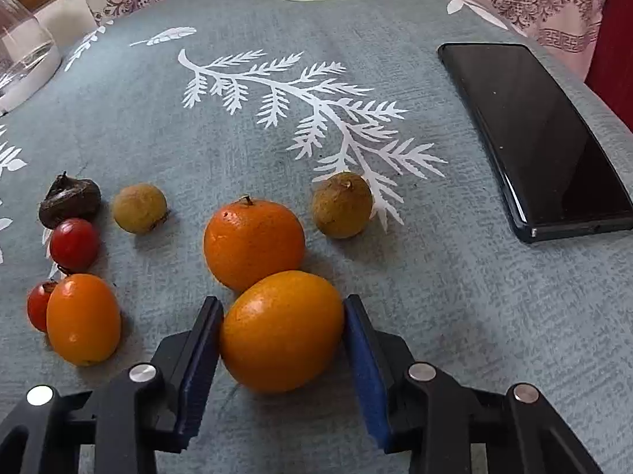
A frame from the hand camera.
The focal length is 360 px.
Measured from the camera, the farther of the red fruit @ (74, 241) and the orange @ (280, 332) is the red fruit.
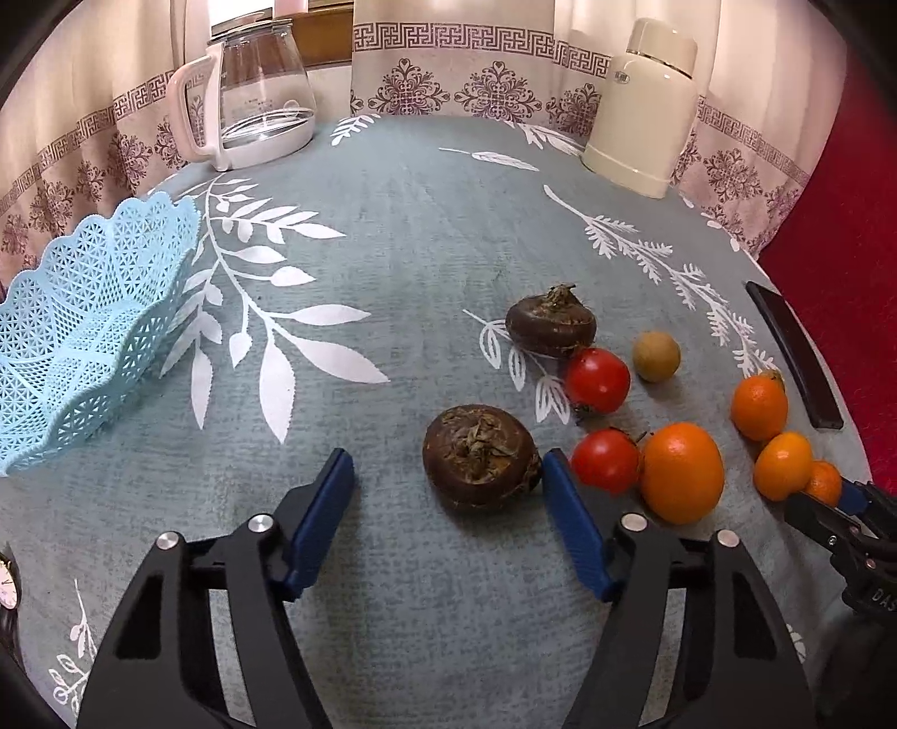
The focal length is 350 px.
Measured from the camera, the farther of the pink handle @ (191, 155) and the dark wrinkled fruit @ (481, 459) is the pink handle.
